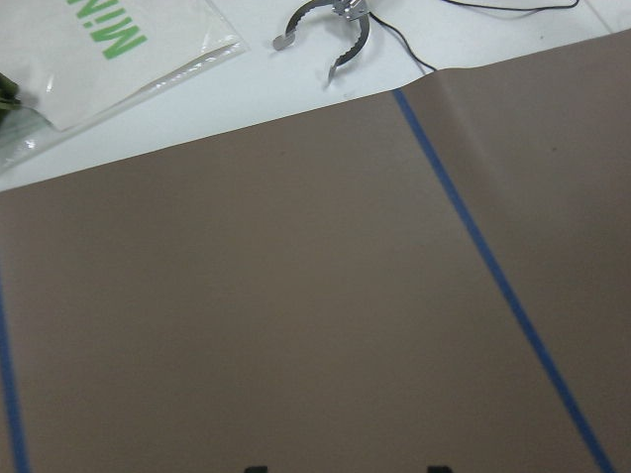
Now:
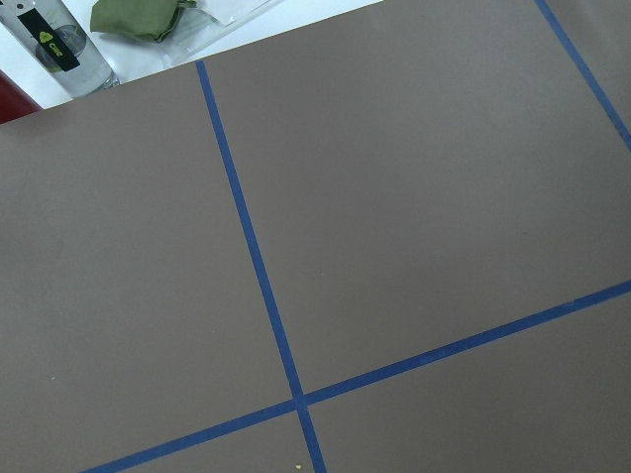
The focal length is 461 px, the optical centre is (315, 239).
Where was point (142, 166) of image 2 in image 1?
out of view
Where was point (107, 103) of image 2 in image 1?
out of view
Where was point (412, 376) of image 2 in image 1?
out of view
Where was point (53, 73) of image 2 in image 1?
out of view
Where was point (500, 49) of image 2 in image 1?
[335, 213]
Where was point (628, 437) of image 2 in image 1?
out of view
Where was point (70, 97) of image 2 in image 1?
out of view
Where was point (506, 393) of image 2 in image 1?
out of view
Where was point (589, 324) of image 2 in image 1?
out of view
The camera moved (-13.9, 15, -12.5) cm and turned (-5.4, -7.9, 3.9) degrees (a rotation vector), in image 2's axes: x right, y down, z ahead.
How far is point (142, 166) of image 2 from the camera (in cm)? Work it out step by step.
Match in image 1: out of view, so can't triangulate
Estimated depth ~ 49.9 cm
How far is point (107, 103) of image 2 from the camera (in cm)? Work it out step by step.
Match in image 1: out of view, so can't triangulate
Estimated depth ~ 52.6 cm
